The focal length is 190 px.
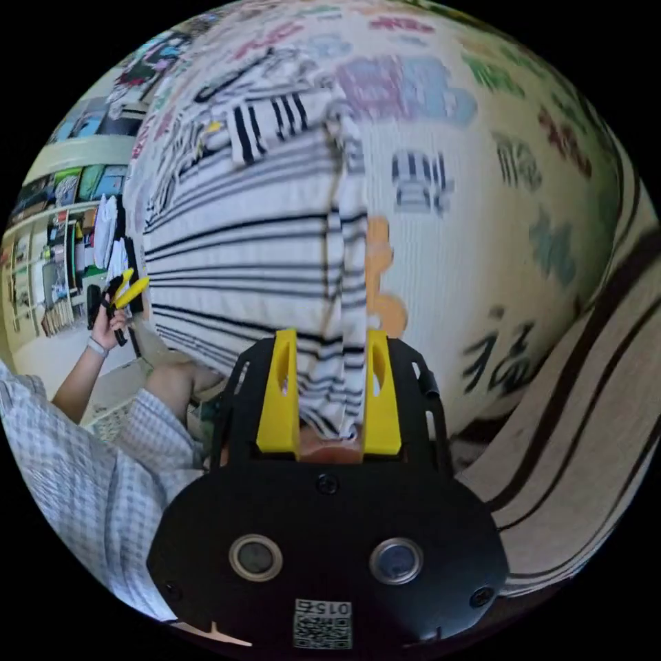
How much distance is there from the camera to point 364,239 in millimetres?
209

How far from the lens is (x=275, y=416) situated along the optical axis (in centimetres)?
6.9

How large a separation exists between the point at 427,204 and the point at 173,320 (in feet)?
2.01

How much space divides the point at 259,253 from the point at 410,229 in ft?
0.69

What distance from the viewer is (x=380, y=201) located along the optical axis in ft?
0.62

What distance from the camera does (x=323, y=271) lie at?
23.7 centimetres

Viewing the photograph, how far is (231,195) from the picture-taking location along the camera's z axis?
9.62 inches

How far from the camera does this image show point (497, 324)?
0.604 ft

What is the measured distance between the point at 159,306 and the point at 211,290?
312mm

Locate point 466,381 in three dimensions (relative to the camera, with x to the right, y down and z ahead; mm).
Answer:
(182, 61, 221)

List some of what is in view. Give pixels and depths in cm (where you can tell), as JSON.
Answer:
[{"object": "printed sheet", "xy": [482, 227], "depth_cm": 16.0}, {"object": "dark-striped fabric", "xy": [578, 441]}, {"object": "narrow strip", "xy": [341, 310], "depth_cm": 23.8}]

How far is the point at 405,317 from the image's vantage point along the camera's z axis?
8.87 inches

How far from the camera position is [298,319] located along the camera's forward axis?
273 millimetres

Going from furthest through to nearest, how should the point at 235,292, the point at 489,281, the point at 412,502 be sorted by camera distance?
1. the point at 235,292
2. the point at 489,281
3. the point at 412,502

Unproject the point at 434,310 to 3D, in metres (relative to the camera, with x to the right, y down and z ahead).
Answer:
(0.121, -0.031, 0.210)

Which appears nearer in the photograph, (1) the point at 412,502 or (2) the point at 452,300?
(1) the point at 412,502

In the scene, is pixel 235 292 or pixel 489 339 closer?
pixel 489 339

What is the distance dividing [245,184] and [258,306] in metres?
0.20
